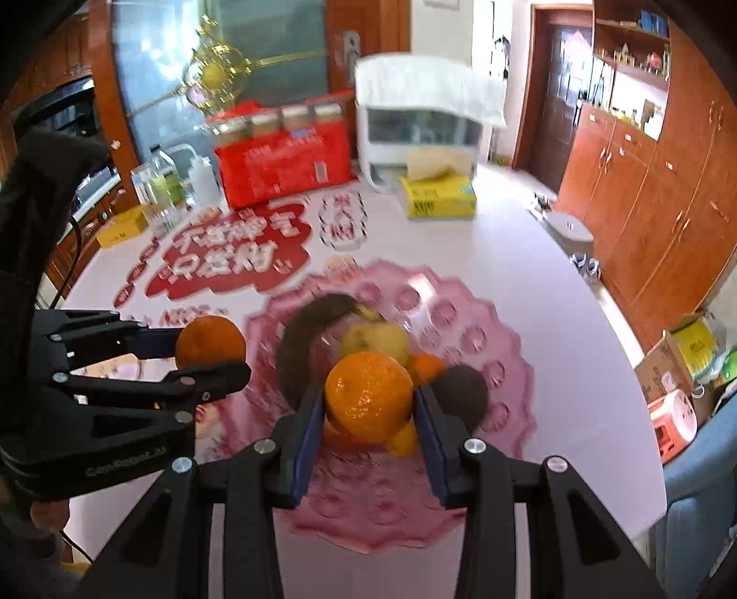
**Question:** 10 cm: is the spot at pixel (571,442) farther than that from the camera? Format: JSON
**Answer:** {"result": true}

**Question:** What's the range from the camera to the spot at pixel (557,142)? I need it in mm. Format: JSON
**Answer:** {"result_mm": 2026}

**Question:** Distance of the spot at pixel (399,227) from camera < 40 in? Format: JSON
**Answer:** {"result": true}

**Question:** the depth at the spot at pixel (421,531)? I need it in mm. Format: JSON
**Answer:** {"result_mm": 139}

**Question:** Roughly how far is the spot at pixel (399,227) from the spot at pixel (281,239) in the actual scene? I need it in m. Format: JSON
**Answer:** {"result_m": 0.207}

